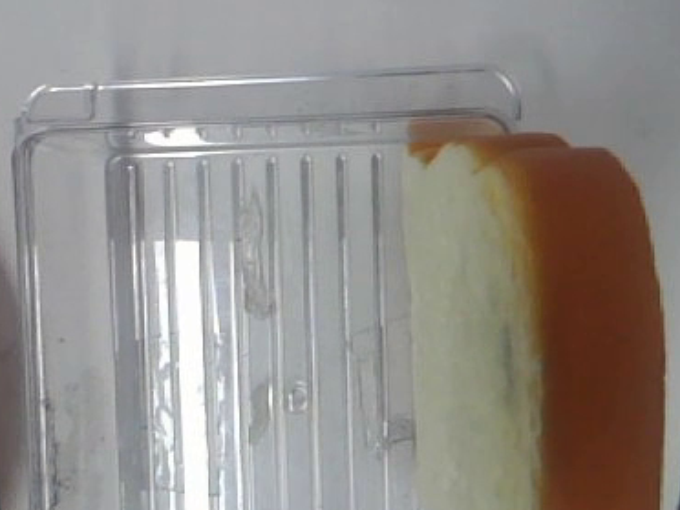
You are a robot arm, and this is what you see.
If I'm looking through this camera, how far away is the spot at pixel (414, 212), in metres? Format: JSON
Answer:
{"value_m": 0.256}
Relative to the camera, is the spot at pixel (554, 48) farther off than the spot at pixel (596, 403)? Format: JSON
Answer:
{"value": true}
Could you work out the distance between the spot at pixel (596, 403) and the spot at pixel (567, 105), in metres? Format: JSON
Answer:
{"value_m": 0.138}
Along the viewing direction, how far away is the spot at pixel (567, 105), in metres? Format: JSON
Answer:
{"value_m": 0.265}
which of the spot at pixel (53, 404) and the spot at pixel (488, 340) does the camera see from farther away
Format: JSON
Answer:
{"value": "spot at pixel (53, 404)"}
Find the depth of the spot at pixel (516, 119). Give it in metres. Format: JSON
Answer:
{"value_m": 0.269}
